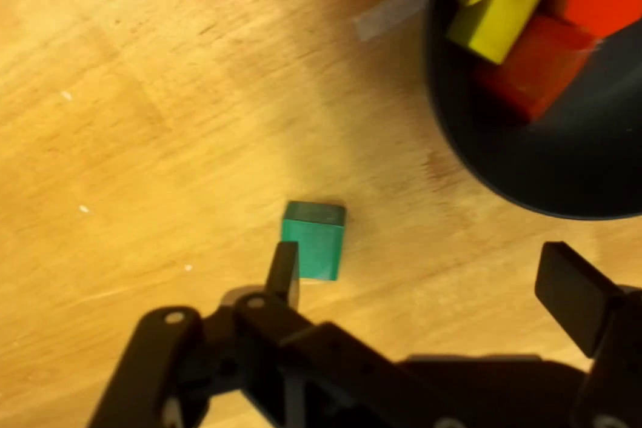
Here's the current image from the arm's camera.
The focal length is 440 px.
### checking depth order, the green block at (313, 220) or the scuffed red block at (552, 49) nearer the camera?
the scuffed red block

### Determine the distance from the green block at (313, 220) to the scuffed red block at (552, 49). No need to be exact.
approx. 0.15 meters

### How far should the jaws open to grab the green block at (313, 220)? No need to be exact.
approx. 0.04 meters

